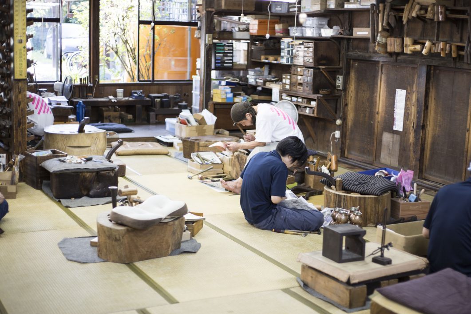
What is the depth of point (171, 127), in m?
12.53
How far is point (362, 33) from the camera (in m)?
9.42
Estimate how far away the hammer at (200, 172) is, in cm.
893.0
